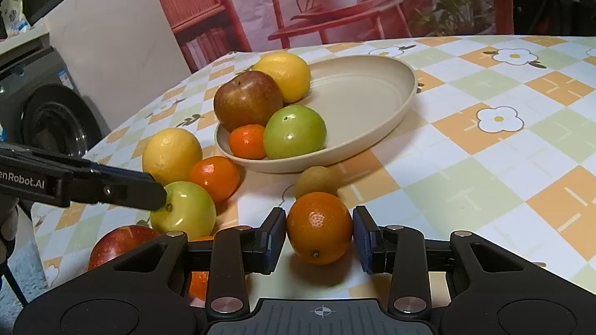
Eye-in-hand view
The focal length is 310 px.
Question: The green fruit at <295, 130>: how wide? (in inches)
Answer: 1.8 in wide.

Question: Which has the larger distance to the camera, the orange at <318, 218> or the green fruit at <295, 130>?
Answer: The farther one is the green fruit.

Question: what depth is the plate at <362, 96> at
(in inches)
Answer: 12.1 in or so.

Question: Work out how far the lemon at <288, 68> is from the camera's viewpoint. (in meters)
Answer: It's about 0.320 m away.

